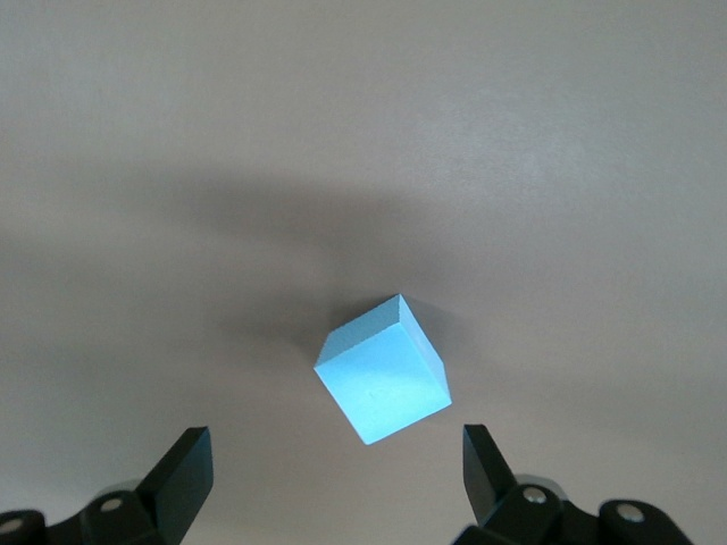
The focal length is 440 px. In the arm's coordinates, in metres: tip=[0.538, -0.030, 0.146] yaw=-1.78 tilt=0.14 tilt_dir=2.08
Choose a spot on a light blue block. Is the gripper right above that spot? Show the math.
Light blue block: pixel (379, 366)
Where the gripper would land: (361, 347)
Error right in the picture ≈ 0.011 m
Error up in the picture ≈ -0.012 m
Picture right, in the arm's axes = (cos(yaw), sin(yaw)) = (cos(-1.78), sin(-1.78)) = (-0.208, -0.978)
Picture up, in the arm's axes = (-sin(yaw), cos(yaw)) = (0.978, -0.208)
Move = error right * picture right + error up * picture up = 0.011 * (-0.208, -0.978) + (-0.012) * (0.978, -0.208) = (-0.014, -0.008) m
Goal = tip + move = (0.538, -0.030) + (-0.014, -0.008) = (0.524, -0.038) m
Distance to move = sqrt((-0.014)^2 + (-0.008)^2) = 0.016 m
Lined up (within 0.02 m)? 0.016 < 0.02, so yes
